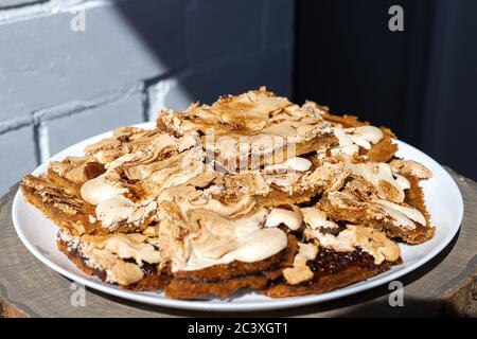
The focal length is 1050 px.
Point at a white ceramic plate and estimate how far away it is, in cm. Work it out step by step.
Location: (412, 256)
Opposite edges: (31, 250), (457, 228)
Size in pixels = sqrt((457 - 31)**2 + (250 - 228)**2) = 427 px
True size ~ 26.5 cm
Distance = focal length * true size / size in pixels = 1050 * 26.5 / 427 = 65.2 cm
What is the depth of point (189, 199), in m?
0.63
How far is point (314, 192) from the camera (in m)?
0.66
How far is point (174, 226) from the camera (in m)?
0.61
